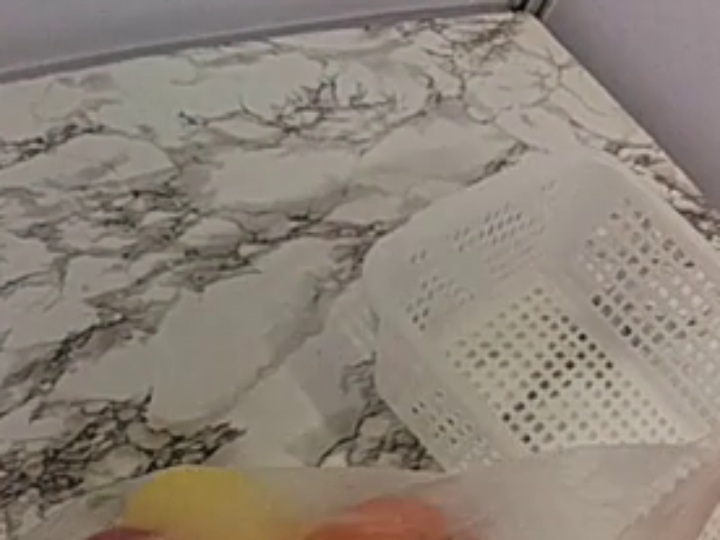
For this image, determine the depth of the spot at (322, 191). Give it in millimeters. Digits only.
642

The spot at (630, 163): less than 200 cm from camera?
yes

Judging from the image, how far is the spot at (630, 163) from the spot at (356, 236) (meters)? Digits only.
0.336

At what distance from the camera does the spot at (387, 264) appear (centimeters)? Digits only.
47.8

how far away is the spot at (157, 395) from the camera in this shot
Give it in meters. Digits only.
0.490

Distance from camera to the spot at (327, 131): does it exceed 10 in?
yes

